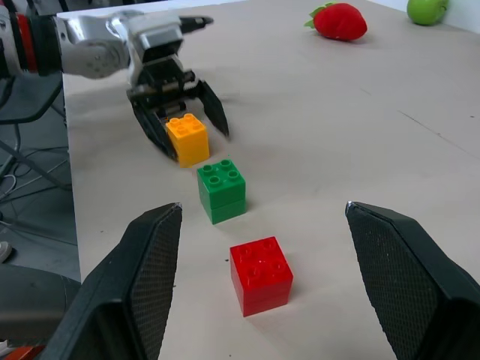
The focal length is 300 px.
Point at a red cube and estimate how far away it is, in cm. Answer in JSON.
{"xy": [262, 274], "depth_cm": 18.0}
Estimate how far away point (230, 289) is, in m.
0.21
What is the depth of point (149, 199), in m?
0.27
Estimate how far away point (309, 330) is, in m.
0.19
